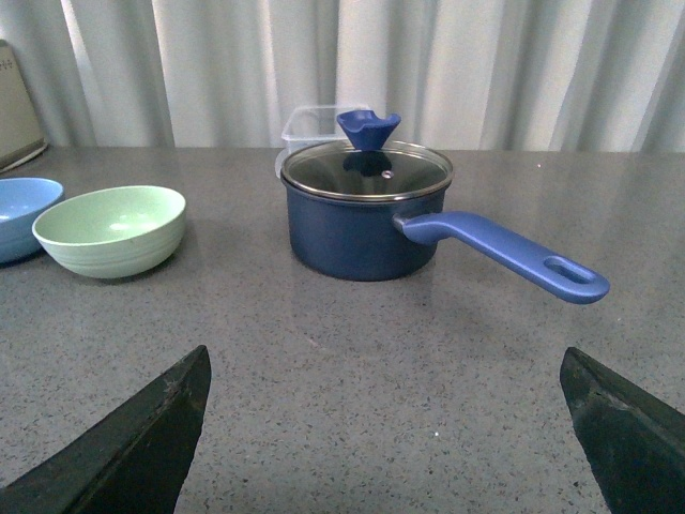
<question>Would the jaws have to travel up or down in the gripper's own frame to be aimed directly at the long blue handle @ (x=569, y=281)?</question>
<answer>down</answer>
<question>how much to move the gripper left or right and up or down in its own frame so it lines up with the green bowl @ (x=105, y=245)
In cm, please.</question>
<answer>left 21.2 cm, then down 9.9 cm</answer>
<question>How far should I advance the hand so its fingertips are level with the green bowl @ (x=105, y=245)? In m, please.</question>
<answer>0.244 m</answer>
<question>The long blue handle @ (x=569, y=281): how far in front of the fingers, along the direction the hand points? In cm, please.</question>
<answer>12.5 cm</answer>
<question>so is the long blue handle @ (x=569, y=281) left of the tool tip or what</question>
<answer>no</answer>
